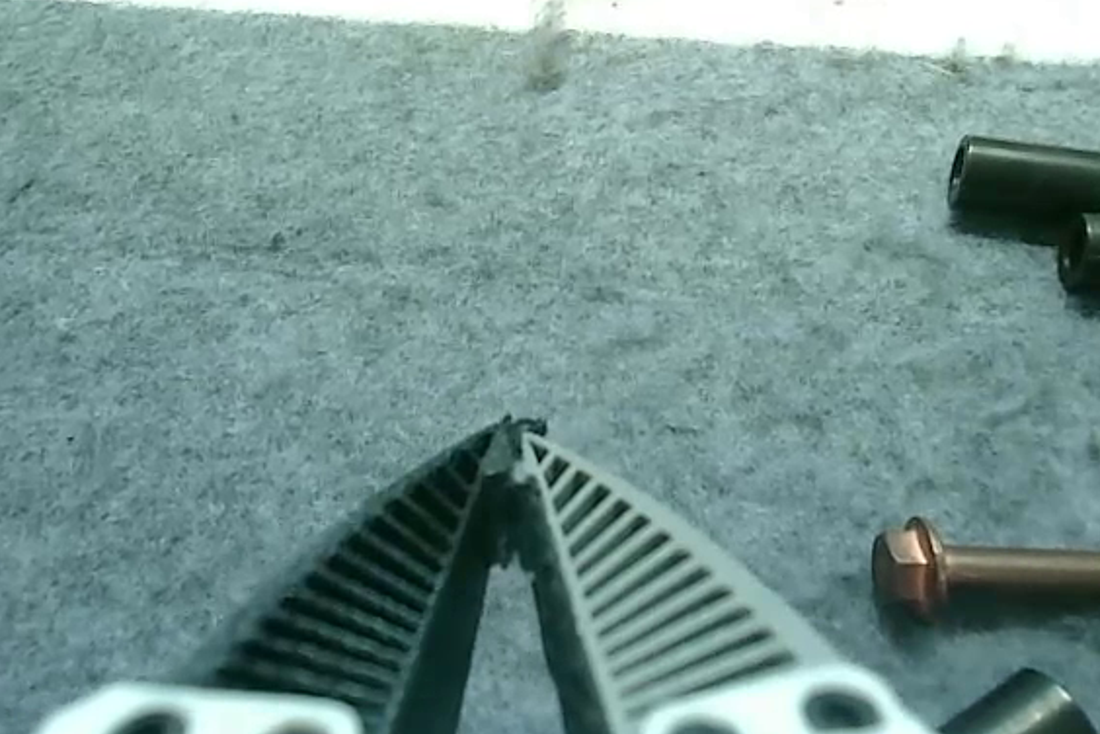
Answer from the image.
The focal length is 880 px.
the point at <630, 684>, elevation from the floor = 11 cm
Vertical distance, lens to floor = 19 cm
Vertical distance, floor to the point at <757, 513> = 0 cm
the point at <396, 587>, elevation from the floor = 10 cm
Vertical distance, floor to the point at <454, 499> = 8 cm
